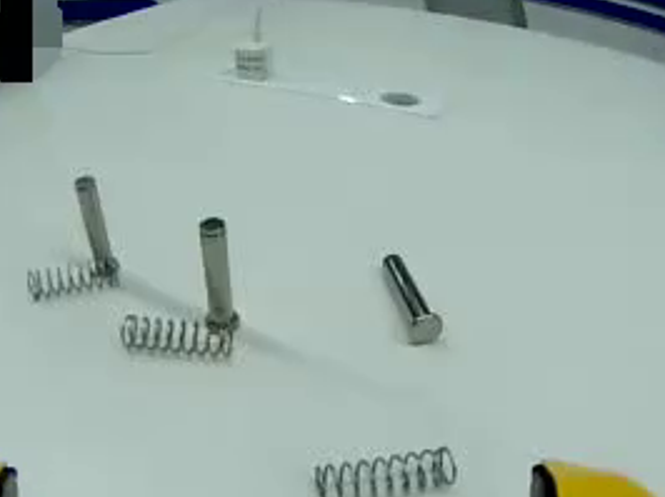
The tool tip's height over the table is 6 cm.
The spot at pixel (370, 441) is 0 cm above the table.
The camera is 18 cm above the table.
